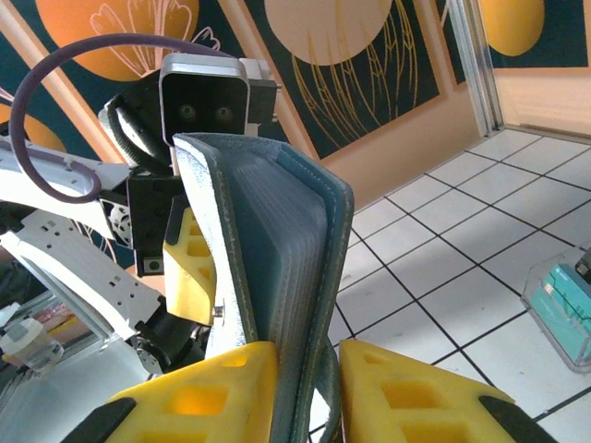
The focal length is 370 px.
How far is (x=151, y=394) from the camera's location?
6.5cm

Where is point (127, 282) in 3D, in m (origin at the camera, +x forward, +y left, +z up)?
(0.479, 0.221, -0.076)

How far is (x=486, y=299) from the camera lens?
0.454 metres

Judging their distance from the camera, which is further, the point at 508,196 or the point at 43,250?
the point at 508,196

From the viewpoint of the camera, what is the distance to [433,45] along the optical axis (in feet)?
2.526

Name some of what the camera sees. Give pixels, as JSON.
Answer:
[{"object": "clear plastic box", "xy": [562, 309]}]

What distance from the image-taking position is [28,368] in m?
0.889

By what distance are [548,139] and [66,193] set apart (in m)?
0.772

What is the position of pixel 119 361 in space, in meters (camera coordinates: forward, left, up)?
(0.732, 0.355, -0.275)

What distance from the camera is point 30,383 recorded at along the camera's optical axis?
0.829 m

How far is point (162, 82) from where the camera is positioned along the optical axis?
17.1 cm

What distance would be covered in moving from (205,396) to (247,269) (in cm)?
2.8

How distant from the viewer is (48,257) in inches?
16.85

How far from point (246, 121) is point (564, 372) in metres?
0.380

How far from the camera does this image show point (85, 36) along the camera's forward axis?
2.080ft

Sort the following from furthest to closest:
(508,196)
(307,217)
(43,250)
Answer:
(508,196)
(43,250)
(307,217)

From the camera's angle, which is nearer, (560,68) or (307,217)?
(307,217)

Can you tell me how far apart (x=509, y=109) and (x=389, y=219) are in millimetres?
391
